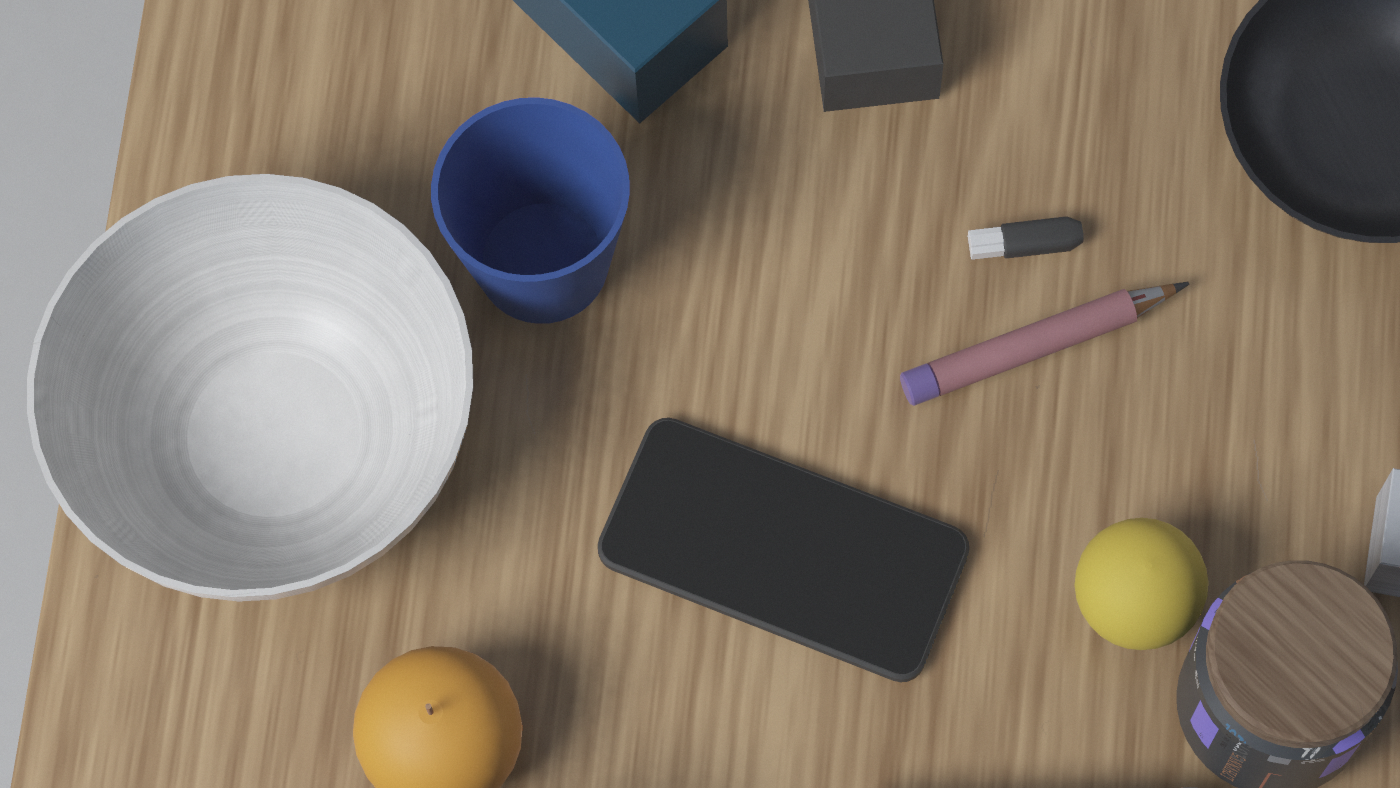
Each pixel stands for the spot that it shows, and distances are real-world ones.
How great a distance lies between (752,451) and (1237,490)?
215mm

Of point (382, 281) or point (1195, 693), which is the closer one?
point (1195, 693)

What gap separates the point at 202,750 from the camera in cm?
146.3

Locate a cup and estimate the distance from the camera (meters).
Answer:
(533, 205), 1.538 meters

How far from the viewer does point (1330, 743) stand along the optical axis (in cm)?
136.9

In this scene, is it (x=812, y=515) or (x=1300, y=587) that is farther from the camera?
(x=812, y=515)

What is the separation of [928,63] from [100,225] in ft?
3.06

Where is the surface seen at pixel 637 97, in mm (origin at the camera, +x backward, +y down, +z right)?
(-1525, -134, -28)

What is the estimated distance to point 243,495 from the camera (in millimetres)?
1496

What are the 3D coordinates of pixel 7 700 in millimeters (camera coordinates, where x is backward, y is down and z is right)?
(-2192, 199, -449)

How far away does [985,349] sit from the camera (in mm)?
1499

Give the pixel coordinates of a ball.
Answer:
[1141, 584]

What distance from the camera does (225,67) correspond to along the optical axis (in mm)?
1568

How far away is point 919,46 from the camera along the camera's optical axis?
1.52m

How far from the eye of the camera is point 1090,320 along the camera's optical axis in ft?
4.93

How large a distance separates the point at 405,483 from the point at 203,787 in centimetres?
15.7

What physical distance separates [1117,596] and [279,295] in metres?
0.40

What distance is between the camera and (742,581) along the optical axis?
147.5 cm
